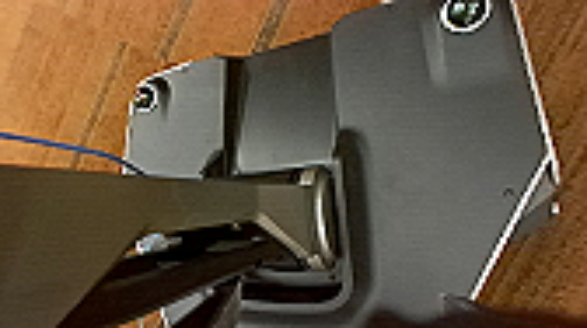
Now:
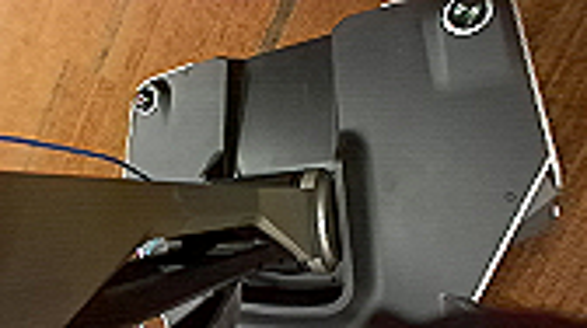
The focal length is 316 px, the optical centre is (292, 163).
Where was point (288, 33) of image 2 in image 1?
[285, 31]
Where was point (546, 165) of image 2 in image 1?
[546, 161]
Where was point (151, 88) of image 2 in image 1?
[151, 86]
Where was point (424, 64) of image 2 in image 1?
[422, 61]
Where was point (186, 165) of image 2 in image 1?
[186, 162]
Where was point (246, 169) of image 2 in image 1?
[245, 166]
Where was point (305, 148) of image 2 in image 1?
[304, 146]
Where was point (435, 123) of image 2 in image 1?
[433, 120]
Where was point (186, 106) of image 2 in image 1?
[184, 104]
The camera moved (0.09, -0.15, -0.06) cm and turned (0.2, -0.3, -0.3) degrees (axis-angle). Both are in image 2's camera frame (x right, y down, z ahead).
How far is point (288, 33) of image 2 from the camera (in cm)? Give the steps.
In image 1: (285, 31)
Lens distortion: small
Corrected for the turn = (285, 31) rotated by (-0.2, 0.3, 0.3) degrees = (287, 32)
Parallax in x = 287 − 288 = -1 px, too small to triangulate
Estimated depth ≈ 79.6 cm
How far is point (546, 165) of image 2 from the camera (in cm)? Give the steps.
In image 1: (546, 161)
Lens distortion: small
Corrected for the turn = (546, 161) rotated by (-0.2, 0.3, 0.3) degrees = (549, 163)
Parallax in x = 549 − 546 = 3 px, too small to triangulate
Estimated depth ≈ 33.7 cm
